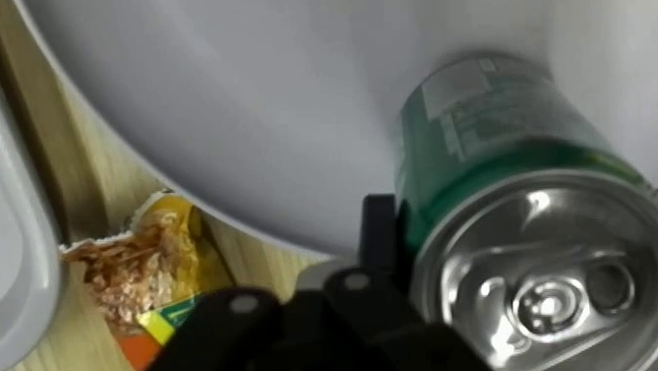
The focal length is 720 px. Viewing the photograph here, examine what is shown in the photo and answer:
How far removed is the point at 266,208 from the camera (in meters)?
0.246

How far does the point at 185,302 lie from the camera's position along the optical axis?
0.245 metres

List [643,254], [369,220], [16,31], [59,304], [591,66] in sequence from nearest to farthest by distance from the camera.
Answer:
[643,254] < [369,220] < [591,66] < [16,31] < [59,304]

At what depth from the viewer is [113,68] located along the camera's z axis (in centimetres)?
23.5

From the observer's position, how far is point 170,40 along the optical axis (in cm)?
23.5

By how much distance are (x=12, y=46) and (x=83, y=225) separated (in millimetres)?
66

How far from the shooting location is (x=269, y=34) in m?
0.232

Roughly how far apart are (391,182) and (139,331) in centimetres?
9.8

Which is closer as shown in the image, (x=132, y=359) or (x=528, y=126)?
(x=528, y=126)

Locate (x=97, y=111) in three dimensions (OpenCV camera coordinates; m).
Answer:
(-0.072, -0.024, 0.233)

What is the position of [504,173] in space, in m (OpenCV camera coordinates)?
(0.033, -0.002, 0.133)

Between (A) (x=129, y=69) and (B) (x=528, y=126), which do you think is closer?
(B) (x=528, y=126)

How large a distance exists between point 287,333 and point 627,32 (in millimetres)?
159

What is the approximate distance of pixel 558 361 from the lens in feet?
0.458

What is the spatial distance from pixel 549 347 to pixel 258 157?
132 millimetres

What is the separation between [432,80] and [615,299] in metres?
0.097

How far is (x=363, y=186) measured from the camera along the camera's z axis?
0.246m

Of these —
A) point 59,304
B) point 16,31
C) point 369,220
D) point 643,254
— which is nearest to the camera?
point 643,254

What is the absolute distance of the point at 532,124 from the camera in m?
0.150

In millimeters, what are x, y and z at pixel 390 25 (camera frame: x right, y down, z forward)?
(20, -51, 226)

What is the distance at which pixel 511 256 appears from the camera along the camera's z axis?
136 millimetres

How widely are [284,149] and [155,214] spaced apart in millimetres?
48

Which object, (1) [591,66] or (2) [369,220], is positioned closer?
(2) [369,220]
